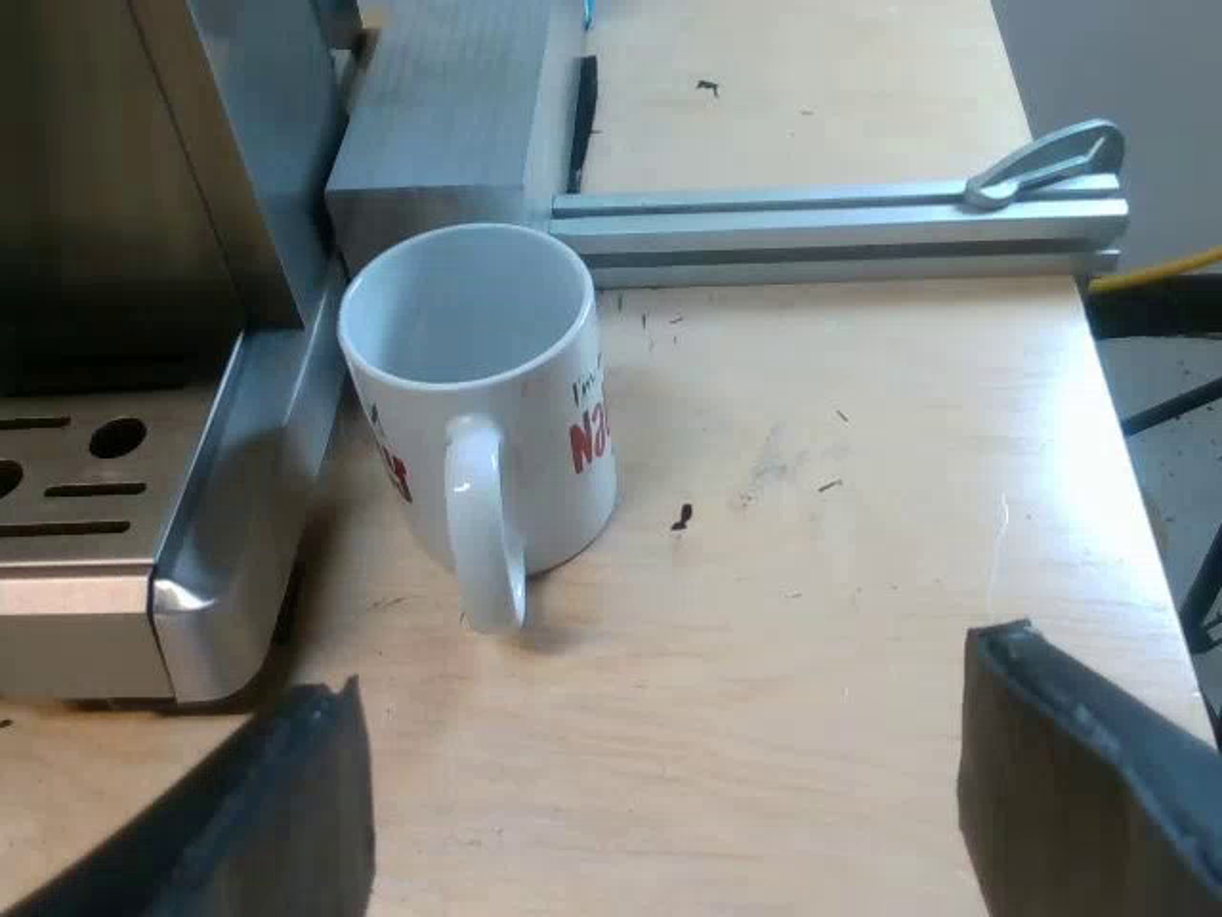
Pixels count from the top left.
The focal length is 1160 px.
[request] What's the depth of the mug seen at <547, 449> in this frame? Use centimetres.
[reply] 37.2 cm.
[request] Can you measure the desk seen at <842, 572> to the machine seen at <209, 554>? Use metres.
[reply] 0.209 m.
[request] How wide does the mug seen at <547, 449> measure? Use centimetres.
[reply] 7.6 cm.
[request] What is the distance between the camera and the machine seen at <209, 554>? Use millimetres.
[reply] 362 mm.
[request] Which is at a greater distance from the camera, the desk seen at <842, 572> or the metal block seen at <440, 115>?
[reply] The metal block.
